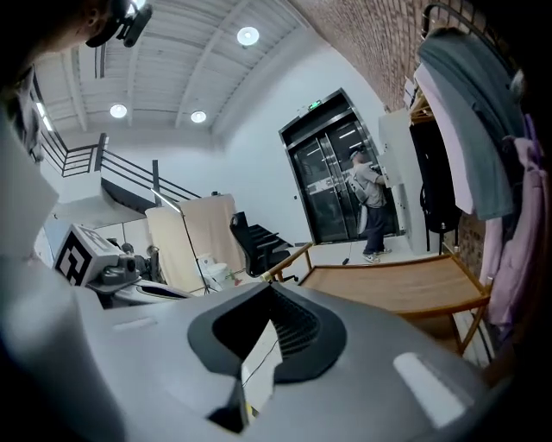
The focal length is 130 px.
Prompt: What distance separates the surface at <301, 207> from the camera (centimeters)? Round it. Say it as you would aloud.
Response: Three hundred twenty-seven centimetres.

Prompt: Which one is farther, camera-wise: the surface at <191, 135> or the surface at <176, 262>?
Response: The surface at <191, 135>.

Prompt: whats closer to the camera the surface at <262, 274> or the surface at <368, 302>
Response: The surface at <368, 302>.

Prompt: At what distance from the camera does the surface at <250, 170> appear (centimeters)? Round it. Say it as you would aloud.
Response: Four hundred twelve centimetres.

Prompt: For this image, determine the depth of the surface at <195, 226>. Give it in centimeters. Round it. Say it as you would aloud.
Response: Two hundred forty-four centimetres.

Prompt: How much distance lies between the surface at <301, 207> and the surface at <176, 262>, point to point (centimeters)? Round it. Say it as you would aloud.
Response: Three hundred six centimetres.

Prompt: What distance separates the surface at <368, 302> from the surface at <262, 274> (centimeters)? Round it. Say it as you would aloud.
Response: Thirty-five centimetres.

